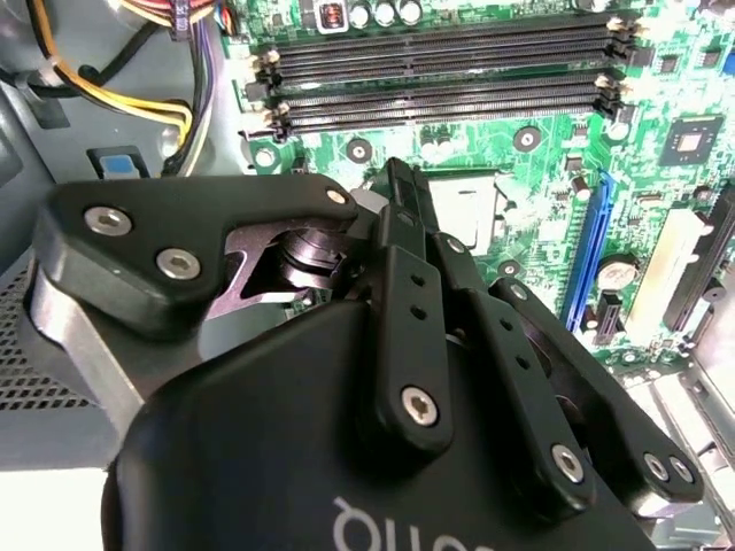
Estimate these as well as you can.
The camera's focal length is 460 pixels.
- Quick sanity check: the surface at (457, 85) more than 11 centimetres out from the camera?
- Yes
- What's the z-distance of the surface at (434, 502) from the camera?
- 6.4 centimetres
- How far is the surface at (403, 96) from where the picture was taken?
- 18.8 centimetres
- Give an estimate of the distance between the surface at (504, 181) and the surface at (457, 85).
- 5.5 centimetres
- depth from camera for the surface at (573, 116)
- 19.6 centimetres
